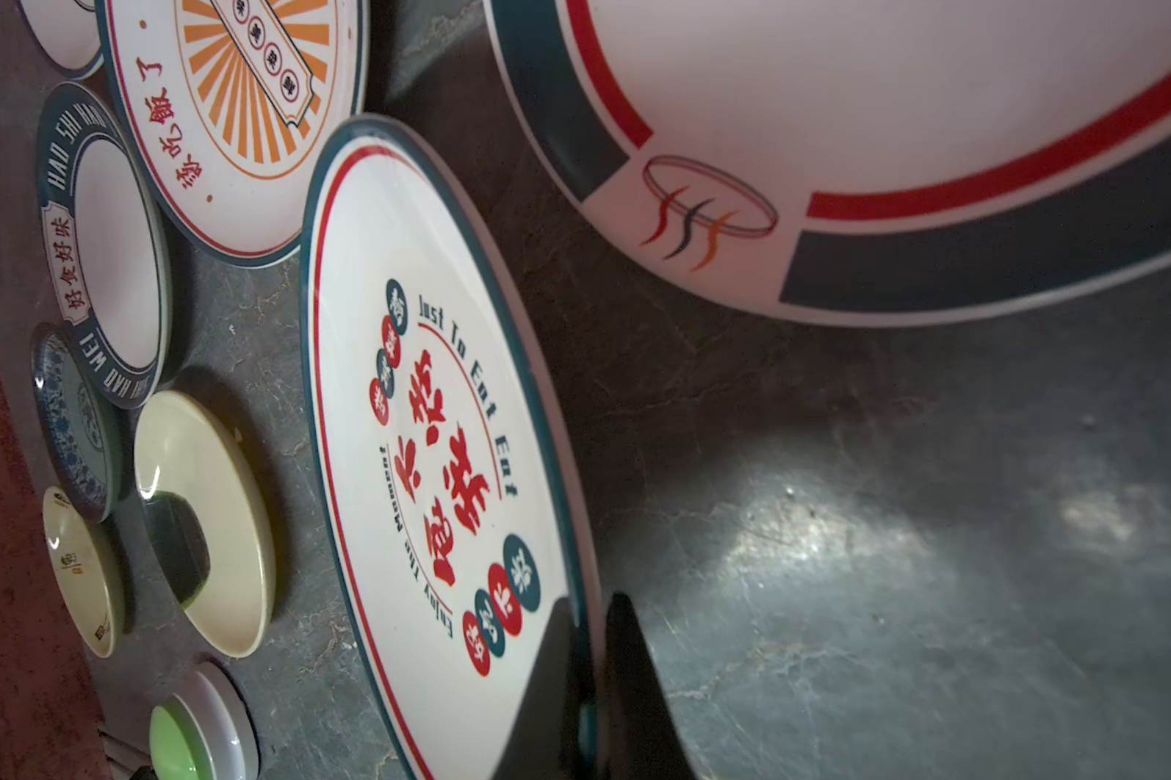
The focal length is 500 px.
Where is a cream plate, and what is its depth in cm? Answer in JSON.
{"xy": [189, 460], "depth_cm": 30.2}
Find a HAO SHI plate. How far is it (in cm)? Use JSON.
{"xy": [865, 121], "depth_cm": 10.4}
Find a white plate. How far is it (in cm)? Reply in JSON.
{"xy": [101, 225], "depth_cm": 32.1}
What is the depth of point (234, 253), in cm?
22.2
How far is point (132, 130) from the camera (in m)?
0.240
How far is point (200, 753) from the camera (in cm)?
32.3
